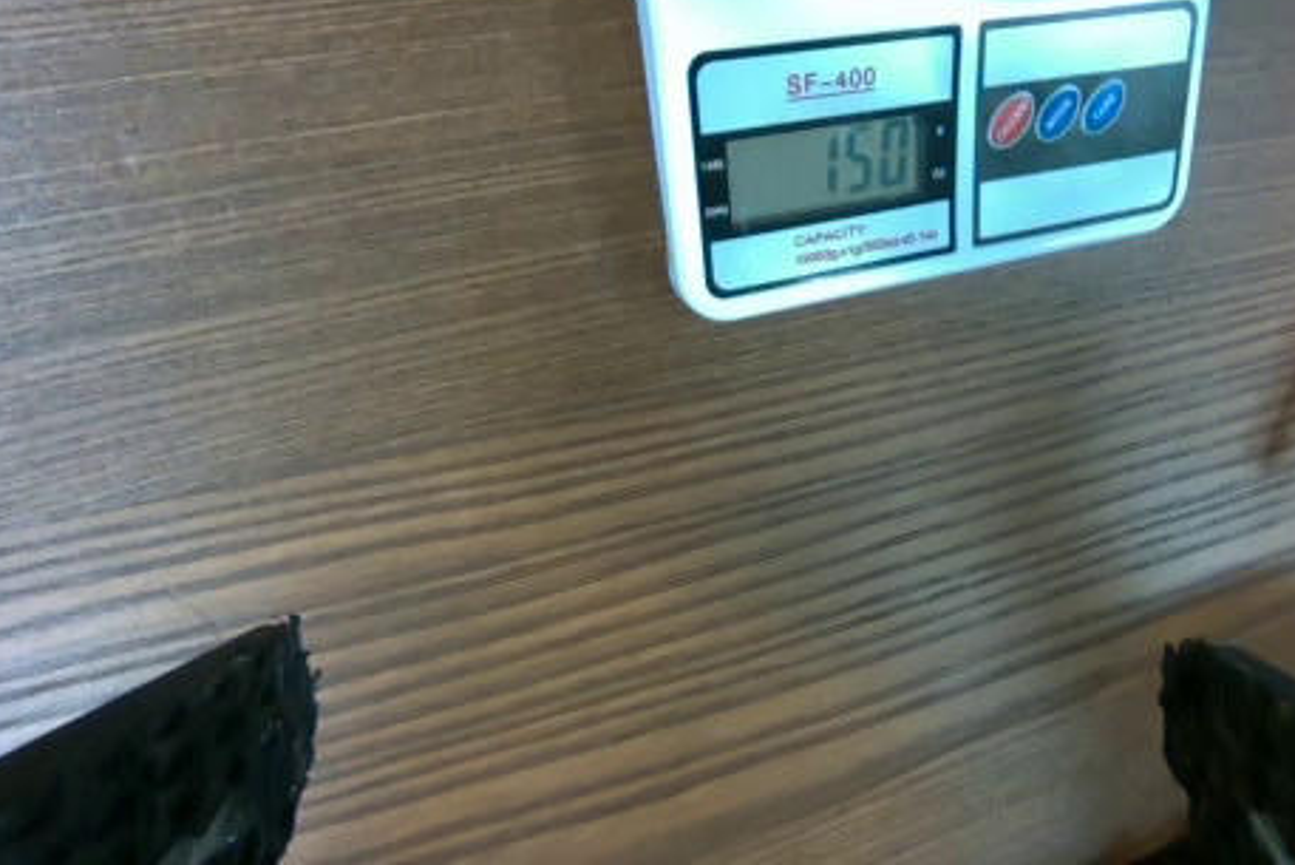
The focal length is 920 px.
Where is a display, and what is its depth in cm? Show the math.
Location: (831, 168)
Edges: (818, 129), (831, 210)
Apparent span = √((831 - 818)² + (210 - 129)²) = 82 px
Real span ≈ 1.9 cm
Depth = focal length × real span / apparent span = 920 × 1.9 / 82 = 21.3 cm
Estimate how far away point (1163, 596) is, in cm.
32.0
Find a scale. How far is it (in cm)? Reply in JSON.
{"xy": [925, 58], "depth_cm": 21.3}
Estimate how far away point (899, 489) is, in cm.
26.6
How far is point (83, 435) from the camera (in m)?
0.187
